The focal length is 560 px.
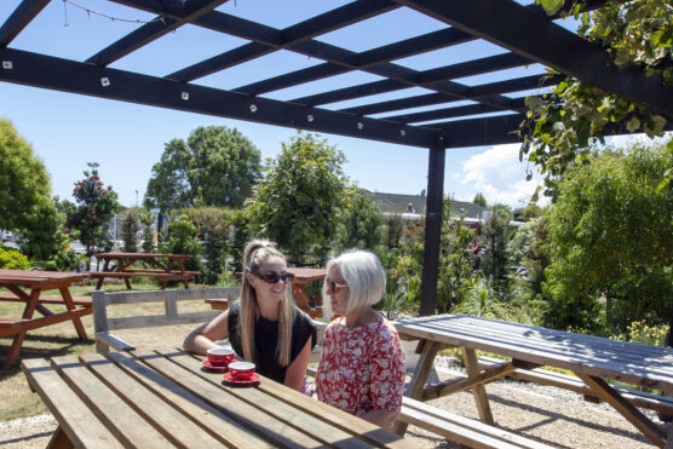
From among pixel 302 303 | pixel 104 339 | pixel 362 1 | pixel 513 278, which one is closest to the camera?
pixel 362 1

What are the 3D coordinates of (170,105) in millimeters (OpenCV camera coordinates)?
(-1300, -899, 4331)

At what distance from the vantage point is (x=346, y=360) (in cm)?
231

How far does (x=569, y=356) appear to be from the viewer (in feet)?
10.0

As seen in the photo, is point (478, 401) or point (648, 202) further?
point (648, 202)

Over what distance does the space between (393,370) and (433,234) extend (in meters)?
4.35

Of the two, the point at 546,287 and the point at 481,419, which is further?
the point at 546,287

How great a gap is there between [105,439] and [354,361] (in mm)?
1069

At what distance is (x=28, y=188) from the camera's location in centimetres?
1298

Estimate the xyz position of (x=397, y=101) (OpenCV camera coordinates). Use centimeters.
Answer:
(51, -106, 510)

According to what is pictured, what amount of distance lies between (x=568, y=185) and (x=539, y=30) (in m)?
6.73

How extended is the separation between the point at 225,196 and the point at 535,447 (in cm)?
3929

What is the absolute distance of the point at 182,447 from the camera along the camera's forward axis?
144cm

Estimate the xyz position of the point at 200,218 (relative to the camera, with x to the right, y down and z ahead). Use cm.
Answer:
(-336, -11, 1348)

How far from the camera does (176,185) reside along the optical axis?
43.1 metres

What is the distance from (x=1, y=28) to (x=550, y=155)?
11.8 ft

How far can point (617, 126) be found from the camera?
4.64 metres

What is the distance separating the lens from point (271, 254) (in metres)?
2.60

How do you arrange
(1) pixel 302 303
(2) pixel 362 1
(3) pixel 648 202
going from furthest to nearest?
(3) pixel 648 202 → (1) pixel 302 303 → (2) pixel 362 1

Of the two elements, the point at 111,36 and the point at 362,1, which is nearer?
the point at 362,1

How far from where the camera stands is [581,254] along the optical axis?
8.63 m

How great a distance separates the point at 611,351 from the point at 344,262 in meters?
1.95

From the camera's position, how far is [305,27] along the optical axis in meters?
3.27
